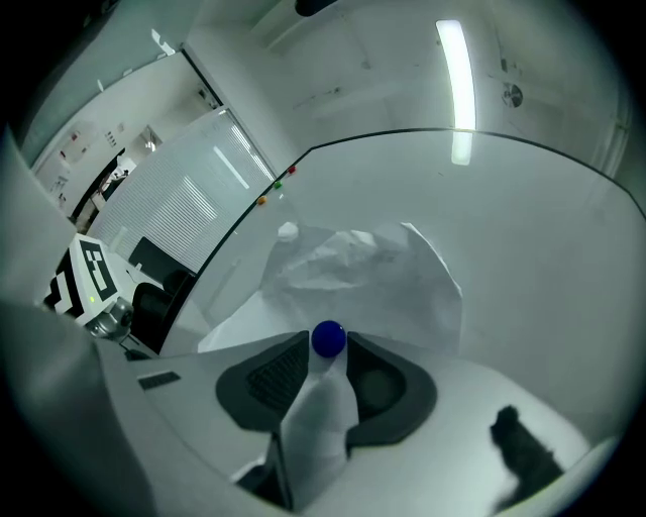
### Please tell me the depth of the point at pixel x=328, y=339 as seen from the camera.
109mm

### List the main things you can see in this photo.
There is a gripper with dark fingers, a blue ball, a crumpled pale sheet, a whiteboard-like panel with small colored dots on its edge, a window or partition with blinds, black-and-white markers and a ceiling light.

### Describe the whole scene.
A fisheye view shows a gripper with dark fingers near a round blue object, in front of a crumpled pale sheet on a large smooth white surface. Small red, green and orange items sit along the dark edge of that surface. Behind it is an indoor room with a bright ceiling light, a section with blinds and some black-and-white patterned markers on the left.

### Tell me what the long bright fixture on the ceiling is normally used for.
It is normally used to light up the room.

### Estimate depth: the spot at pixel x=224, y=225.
1420mm

